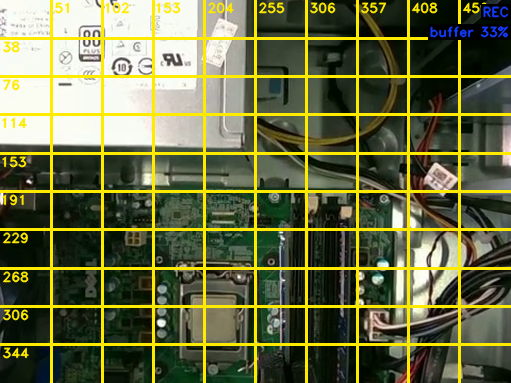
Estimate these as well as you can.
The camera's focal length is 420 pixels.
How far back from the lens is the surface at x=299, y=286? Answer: about 273 mm
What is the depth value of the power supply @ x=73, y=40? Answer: about 143 mm
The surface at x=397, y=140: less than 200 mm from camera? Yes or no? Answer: no
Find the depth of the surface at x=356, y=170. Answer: about 279 mm
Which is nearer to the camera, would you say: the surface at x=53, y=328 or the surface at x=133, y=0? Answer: the surface at x=133, y=0
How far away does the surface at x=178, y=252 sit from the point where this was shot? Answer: about 281 mm
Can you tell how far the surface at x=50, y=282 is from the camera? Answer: about 283 mm
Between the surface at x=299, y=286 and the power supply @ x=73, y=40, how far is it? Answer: about 194 mm
